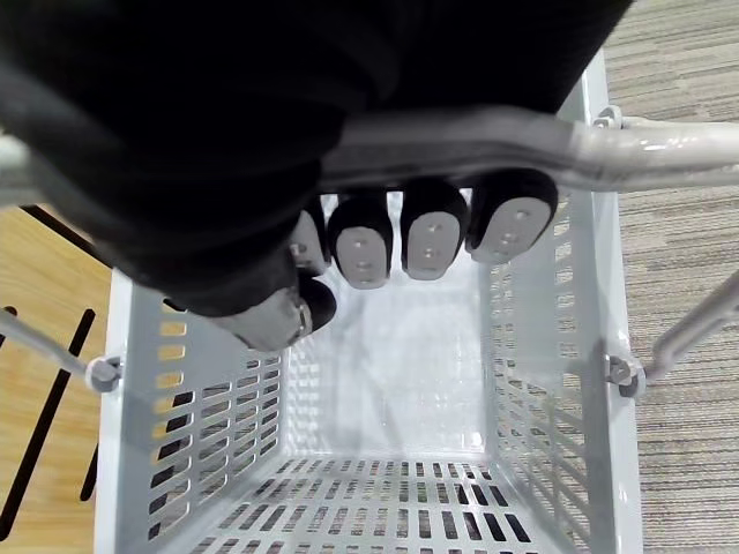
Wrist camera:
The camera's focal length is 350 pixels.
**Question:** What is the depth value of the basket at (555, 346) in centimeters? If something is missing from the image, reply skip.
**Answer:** 19

